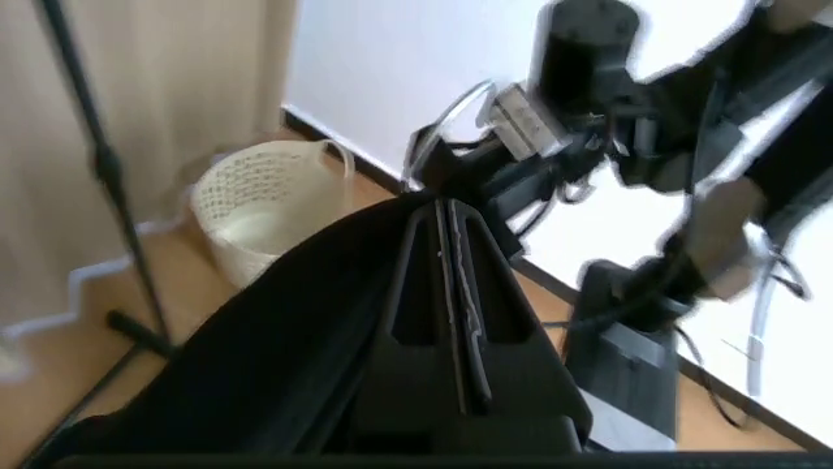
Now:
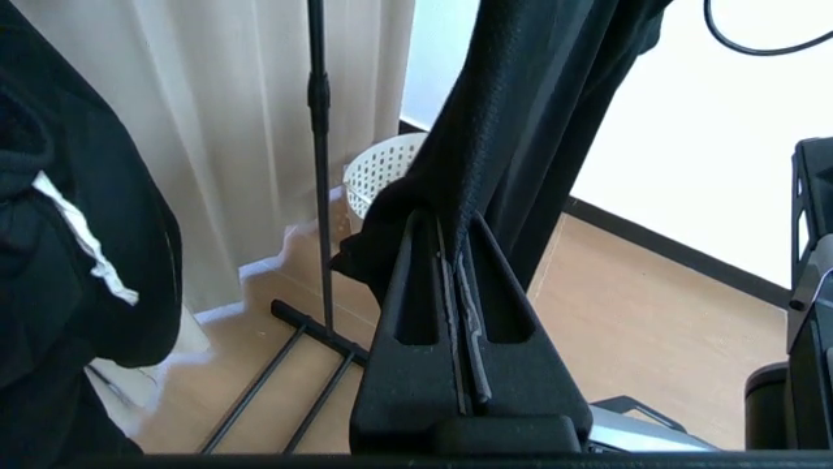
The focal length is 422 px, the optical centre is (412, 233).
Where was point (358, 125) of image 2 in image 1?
[228, 121]
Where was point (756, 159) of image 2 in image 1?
[605, 206]
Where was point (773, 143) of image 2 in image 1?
[619, 196]
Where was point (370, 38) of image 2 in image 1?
[239, 35]
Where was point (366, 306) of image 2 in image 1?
hidden
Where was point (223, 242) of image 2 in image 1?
[32, 263]
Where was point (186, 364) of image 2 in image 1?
out of view
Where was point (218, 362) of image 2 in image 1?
[33, 381]
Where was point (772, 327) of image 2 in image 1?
hidden
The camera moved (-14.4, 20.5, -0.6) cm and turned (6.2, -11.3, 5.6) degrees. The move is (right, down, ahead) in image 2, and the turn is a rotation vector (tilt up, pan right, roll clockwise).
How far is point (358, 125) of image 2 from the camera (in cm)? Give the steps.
In image 1: (228, 121)
Lens distortion: small
Without the rotation = (228, 121) rotated by (-6.2, 11.3, -5.6) degrees = (316, 187)
Disparity in y = 187 - 125 = 62 px
Pixels from centre = 187 - 233 = -46 px
Depth = (focal length × move down - pixels from centre × move ahead) / disparity = (422 × 20.5 - (-46) × (-0.6)) / 62 = (8651 - 27.6) / 62 = 8623.4 / 62 = 139.1 cm
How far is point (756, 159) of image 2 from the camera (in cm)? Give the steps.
In image 1: (605, 206)
Lens distortion: small
Without the rotation = (605, 206) rotated by (-6.2, 11.3, -5.6) degrees = (714, 226)
Disparity in y = 226 - 159 = 67 px
Pixels from centre = 226 - 233 = -7 px
Depth = (focal length × move down - pixels from centre × move ahead) / disparity = (422 × 20.5 - (-7) × (-0.6)) / 67 = (8651 - 4.2) / 67 = 8646.8 / 67 = 129.1 cm
